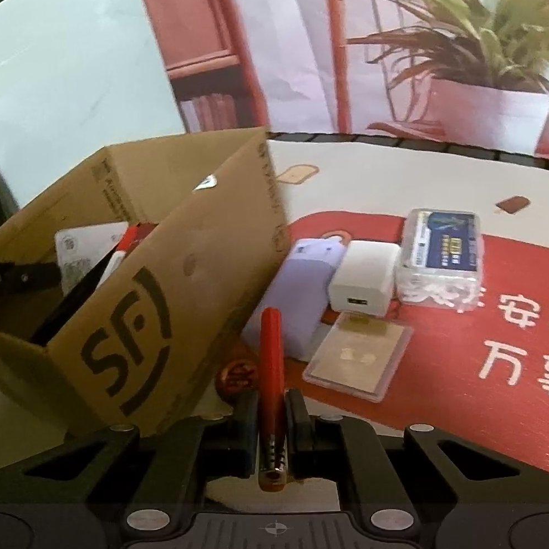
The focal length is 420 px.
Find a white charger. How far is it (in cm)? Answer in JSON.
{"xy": [360, 283], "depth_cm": 24.2}
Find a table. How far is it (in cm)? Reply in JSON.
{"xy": [540, 413], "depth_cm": 17.1}
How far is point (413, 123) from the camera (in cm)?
46.0
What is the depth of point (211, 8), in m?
0.483
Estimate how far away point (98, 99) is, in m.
0.970
